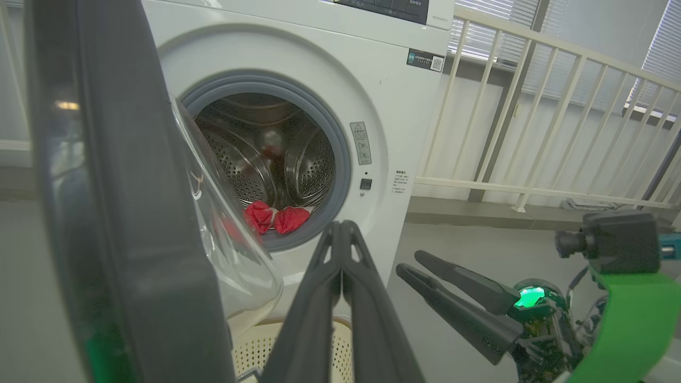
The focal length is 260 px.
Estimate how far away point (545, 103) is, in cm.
143.8
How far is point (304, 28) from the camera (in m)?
0.374
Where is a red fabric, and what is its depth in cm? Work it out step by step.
Pixel: (291, 217)
Edge pixels: (275, 228), (304, 209)
Size in the image = sqrt((304 - 275)^2 + (228 - 209)^2) = 35 px
True size: about 7.3 cm
Distance = focal length * true size / size in the image = 260 * 7.3 / 35 = 54.2 cm
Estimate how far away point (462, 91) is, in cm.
136.5
